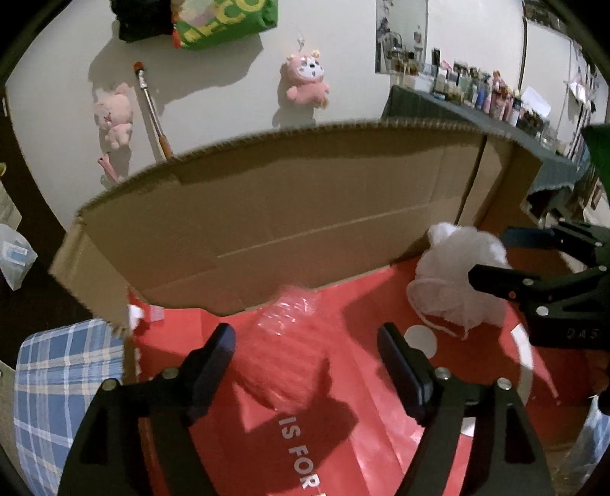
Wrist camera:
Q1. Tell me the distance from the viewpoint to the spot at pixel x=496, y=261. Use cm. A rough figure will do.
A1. 13

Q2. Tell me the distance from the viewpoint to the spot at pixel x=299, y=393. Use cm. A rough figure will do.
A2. 14

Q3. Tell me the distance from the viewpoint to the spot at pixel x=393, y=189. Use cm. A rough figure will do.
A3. 15

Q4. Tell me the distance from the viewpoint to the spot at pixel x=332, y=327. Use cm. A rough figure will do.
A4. 18

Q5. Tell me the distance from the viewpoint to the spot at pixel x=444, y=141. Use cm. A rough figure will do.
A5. 13

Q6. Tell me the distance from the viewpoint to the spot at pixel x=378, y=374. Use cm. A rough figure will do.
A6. 15

